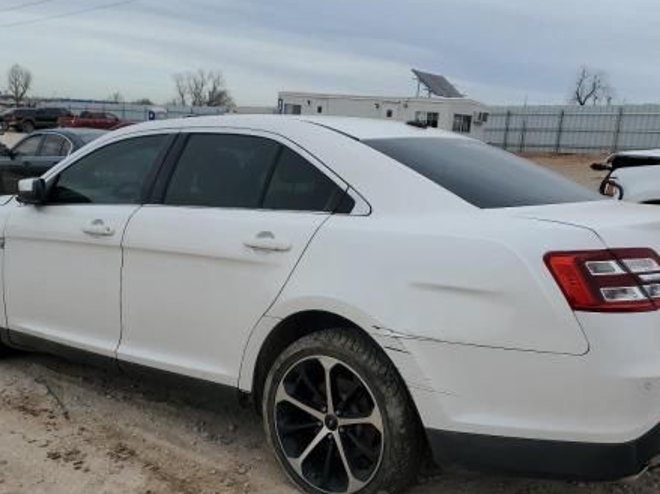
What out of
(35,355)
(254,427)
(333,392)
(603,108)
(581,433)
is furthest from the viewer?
(603,108)

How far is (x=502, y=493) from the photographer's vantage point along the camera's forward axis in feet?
11.4

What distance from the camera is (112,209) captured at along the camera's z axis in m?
4.13

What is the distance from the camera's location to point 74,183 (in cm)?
449

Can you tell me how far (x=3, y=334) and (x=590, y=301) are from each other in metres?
3.59

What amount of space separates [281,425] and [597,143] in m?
37.4

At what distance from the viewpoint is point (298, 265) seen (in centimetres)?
328

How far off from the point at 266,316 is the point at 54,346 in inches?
66.1

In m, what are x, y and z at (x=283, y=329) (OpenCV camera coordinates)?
(-0.20, 0.36, 3.39)

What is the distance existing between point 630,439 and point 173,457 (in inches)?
83.4

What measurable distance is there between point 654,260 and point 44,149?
40.1 feet

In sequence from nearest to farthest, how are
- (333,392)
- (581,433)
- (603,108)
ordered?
(581,433) → (333,392) → (603,108)

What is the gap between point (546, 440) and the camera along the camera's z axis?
2737 millimetres

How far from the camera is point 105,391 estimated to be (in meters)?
4.62

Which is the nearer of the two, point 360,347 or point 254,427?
point 360,347

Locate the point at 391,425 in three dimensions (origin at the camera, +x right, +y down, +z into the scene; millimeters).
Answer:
(237, 687, 3014)

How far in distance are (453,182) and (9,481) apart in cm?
235

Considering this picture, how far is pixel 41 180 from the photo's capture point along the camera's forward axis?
454cm

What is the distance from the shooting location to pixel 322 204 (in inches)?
132

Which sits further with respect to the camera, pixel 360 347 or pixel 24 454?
pixel 24 454

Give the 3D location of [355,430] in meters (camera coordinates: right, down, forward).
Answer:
(0.10, 0.75, 3.19)

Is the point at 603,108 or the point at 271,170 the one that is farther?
the point at 603,108

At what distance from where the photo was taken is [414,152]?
139 inches
